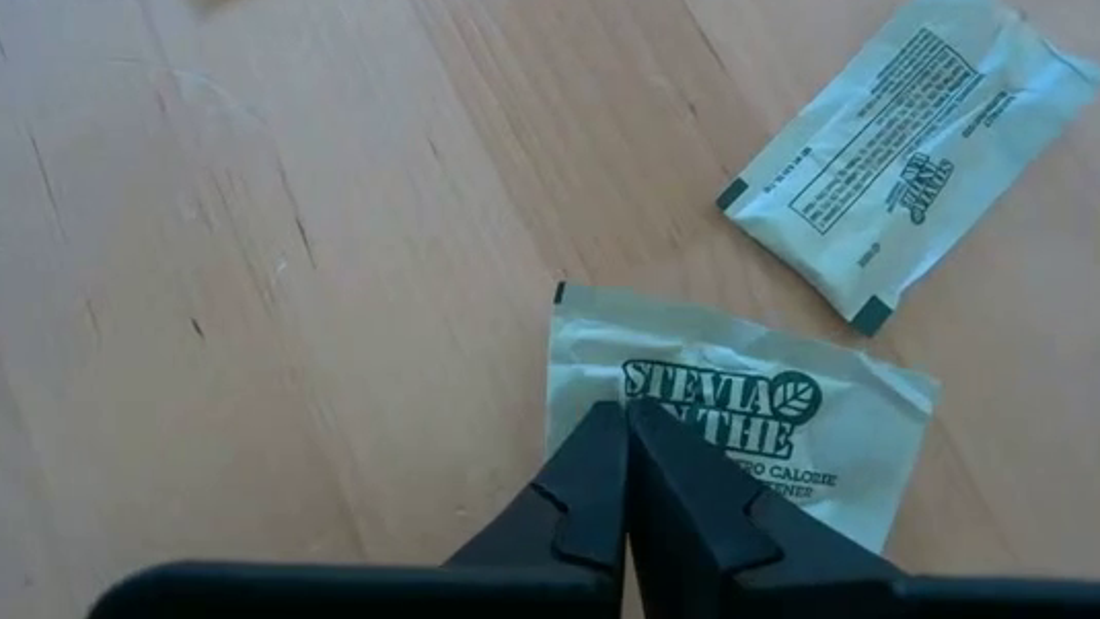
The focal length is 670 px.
To grasp the Truvia sachet at x=907, y=147, what opening width is needed in millimeters? Use a full sentence. The Truvia sachet at x=907, y=147 is approximately 34 mm in width.
Estimate depth: the Truvia sachet at x=907, y=147. Measure in millimeters. Use a full sentence. The Truvia sachet at x=907, y=147 appears at a camera distance of 115 mm.
distance camera the pale green sachet at x=811, y=412
Measure in millimeters. Use a full sentence. In camera coordinates, the pale green sachet at x=811, y=412 has a depth of 107 mm.
